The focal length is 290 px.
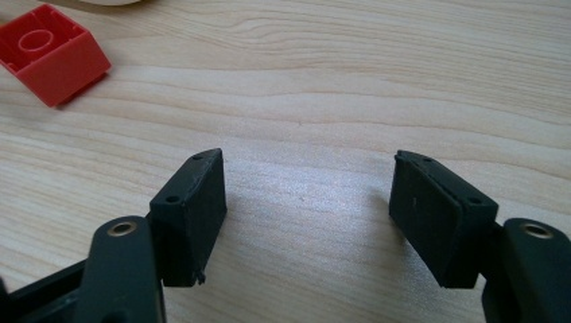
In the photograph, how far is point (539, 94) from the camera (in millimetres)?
134

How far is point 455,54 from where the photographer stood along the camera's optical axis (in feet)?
0.481

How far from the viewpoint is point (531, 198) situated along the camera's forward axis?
0.358ft

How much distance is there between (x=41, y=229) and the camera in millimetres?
101

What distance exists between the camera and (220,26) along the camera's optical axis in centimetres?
15.5

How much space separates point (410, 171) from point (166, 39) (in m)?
0.134

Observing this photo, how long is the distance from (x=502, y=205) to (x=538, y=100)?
0.202ft

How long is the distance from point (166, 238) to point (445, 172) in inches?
2.75

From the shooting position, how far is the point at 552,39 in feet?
0.502

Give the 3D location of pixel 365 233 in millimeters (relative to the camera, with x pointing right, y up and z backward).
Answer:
(28, -25, -102)

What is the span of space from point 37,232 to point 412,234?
12.3cm

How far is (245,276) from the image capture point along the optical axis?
0.311ft

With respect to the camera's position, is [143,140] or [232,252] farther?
[143,140]

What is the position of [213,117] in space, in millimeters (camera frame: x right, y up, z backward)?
(-30, 19, -125)

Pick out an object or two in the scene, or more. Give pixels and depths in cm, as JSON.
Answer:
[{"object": "red plastic brick", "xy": [51, 54], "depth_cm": 11.0}]

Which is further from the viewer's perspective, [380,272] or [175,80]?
[175,80]

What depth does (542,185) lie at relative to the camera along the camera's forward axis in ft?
0.367

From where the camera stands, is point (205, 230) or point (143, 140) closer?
point (205, 230)
